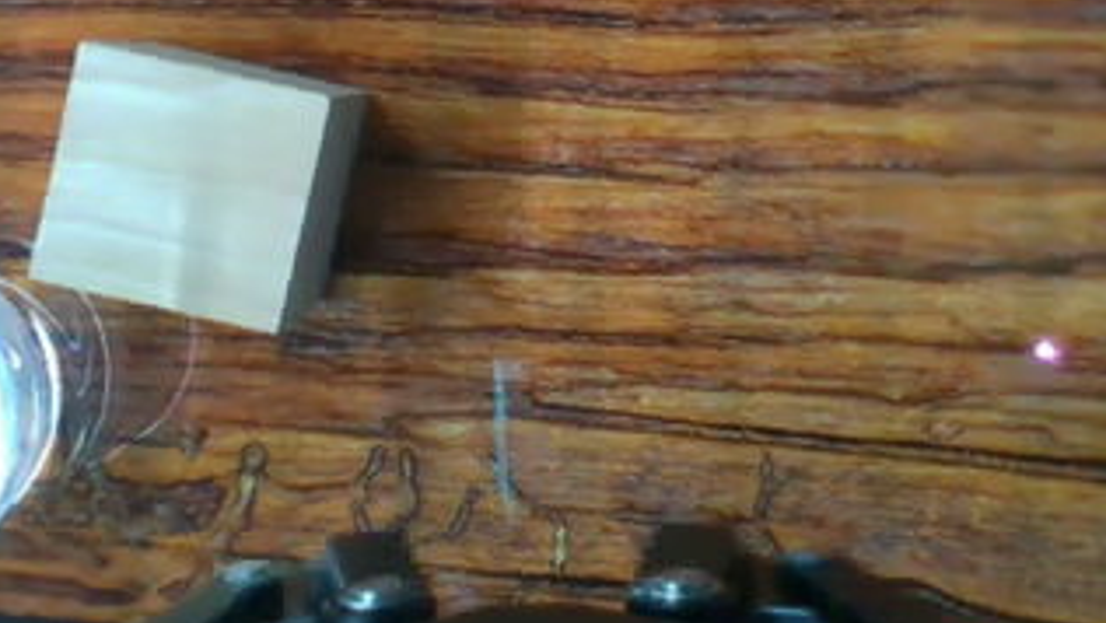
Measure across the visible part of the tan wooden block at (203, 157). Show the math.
True size ≈ 5.8 cm
Endpoints: (169, 308), (225, 62)
Size in the image = √((225 - 169)² + (308 - 62)²) = 252 px
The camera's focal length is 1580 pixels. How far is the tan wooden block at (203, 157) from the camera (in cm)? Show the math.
Distance from the camera = focal length · true size / size in the image = 1580 · 5.8 / 252 = 36.4 cm
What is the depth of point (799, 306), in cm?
41.4
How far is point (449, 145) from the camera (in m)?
0.418
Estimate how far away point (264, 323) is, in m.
0.363
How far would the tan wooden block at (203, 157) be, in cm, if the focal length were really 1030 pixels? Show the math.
Distance from the camera = focal length · true size / size in the image = 1030 · 5.8 / 252 = 23.7 cm
